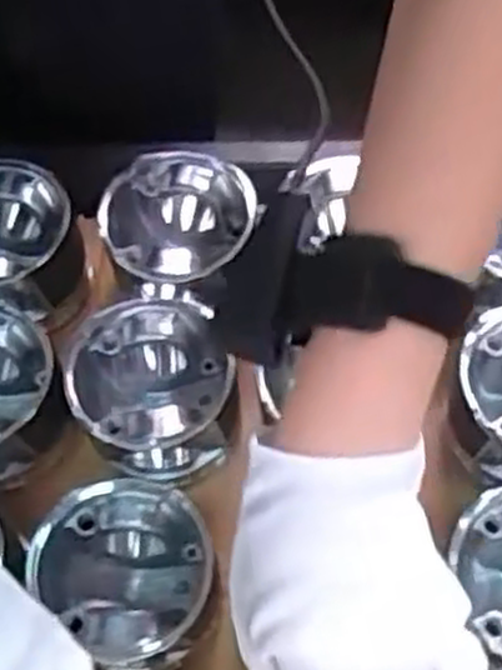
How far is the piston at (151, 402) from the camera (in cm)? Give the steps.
Endpoints: (150, 298), (150, 480)
True size ~ 10.8 cm
Apparent size = 480 - 298 = 182 px
Focal length ~ 960 px
Distance = focal length * true size / apparent size = 960 * 10.8 / 182 = 57.0 cm
